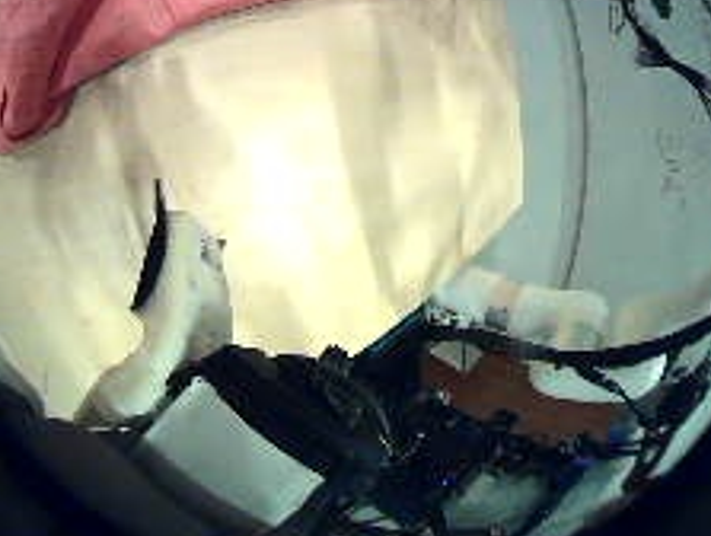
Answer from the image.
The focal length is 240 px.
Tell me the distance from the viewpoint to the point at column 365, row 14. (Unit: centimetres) ~15.4 cm
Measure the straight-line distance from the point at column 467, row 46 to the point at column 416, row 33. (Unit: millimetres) ~147 mm
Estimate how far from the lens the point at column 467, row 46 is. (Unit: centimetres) ~25.9 cm
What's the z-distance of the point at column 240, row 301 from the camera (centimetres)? ~22.0 cm
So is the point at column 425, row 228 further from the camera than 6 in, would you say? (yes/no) yes
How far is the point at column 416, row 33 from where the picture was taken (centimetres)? ~19.7 cm
